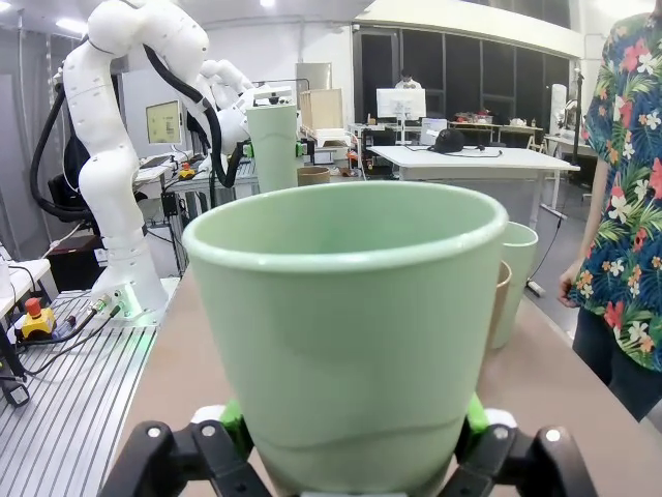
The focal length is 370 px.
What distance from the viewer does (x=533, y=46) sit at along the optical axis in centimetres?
559.2

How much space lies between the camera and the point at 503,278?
34.1cm

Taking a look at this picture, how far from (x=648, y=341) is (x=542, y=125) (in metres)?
7.57

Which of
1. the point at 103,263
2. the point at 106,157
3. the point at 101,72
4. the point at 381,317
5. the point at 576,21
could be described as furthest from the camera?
the point at 576,21

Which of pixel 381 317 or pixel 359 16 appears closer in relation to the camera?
pixel 381 317

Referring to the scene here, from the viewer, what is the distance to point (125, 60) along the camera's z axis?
530.9 centimetres

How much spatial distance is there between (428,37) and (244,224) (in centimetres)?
720.4

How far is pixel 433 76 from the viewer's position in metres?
6.08

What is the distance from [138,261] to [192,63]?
471 mm

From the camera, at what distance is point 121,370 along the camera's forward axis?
65.4cm

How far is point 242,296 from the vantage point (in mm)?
66

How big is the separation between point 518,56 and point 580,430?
303.51 inches

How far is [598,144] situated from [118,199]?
106.7 centimetres

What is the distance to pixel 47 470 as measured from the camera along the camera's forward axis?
40.7 centimetres

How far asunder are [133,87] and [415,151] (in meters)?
5.51

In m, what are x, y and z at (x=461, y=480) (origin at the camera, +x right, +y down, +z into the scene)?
(0.034, 0.058, 0.081)

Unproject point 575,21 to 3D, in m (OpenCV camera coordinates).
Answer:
(4.721, -4.605, 4.937)

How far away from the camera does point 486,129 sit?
240.50 inches

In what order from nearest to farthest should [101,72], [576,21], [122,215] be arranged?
[101,72]
[122,215]
[576,21]

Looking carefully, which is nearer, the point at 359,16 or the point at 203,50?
the point at 203,50

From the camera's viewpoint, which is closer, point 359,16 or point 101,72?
point 101,72

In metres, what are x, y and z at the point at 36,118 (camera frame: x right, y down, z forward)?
(-3.503, -1.687, 3.186)

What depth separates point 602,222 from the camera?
0.57 m
